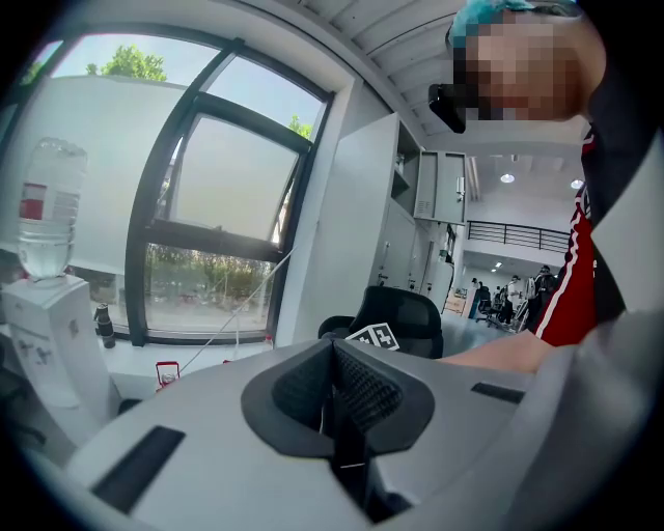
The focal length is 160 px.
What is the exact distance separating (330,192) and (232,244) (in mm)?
669

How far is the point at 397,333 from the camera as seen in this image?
0.521 metres

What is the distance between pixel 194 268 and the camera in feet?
2.648

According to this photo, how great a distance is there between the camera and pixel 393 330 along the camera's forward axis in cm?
51.2

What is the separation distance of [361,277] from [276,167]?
104.8 cm

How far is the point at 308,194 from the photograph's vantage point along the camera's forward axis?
1050 millimetres

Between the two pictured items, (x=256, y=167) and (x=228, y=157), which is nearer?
(x=228, y=157)

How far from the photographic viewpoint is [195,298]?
0.840 meters

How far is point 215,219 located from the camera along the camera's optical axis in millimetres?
891

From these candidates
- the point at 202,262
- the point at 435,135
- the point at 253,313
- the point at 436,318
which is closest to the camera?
the point at 436,318

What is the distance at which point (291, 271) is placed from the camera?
3.513 ft

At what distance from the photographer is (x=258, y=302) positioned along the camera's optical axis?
3.837 feet

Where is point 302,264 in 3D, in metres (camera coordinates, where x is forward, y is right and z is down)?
(0.963, -0.189, 0.016)

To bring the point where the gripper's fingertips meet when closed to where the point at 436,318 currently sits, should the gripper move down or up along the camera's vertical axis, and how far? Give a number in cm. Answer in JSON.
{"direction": "down", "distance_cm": 16.4}

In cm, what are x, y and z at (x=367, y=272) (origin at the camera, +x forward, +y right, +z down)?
(58.3, 13.2, 3.7)

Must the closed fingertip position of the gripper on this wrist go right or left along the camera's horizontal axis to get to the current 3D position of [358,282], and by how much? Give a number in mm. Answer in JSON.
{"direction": "right", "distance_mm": 93}

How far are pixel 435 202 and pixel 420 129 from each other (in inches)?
67.09

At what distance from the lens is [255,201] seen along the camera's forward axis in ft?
3.382

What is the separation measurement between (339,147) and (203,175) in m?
0.894

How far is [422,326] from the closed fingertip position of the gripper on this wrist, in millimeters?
565

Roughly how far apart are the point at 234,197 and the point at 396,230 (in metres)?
1.040

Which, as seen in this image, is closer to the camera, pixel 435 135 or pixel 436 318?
pixel 436 318

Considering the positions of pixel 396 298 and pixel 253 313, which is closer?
pixel 396 298

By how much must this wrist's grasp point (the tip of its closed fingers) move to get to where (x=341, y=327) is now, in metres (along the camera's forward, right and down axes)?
(0.404, 0.023, 0.169)

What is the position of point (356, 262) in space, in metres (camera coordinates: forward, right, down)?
(0.634, 0.096, 0.002)

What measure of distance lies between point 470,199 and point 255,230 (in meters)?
7.683

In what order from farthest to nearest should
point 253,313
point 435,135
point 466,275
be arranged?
point 466,275, point 435,135, point 253,313
